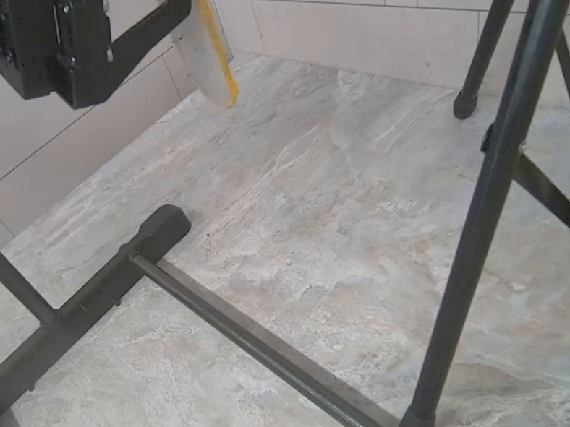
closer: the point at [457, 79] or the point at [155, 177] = The point at [457, 79].
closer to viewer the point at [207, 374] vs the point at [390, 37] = The point at [207, 374].
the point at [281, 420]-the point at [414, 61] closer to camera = The point at [281, 420].
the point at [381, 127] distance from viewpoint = 52 centimetres.
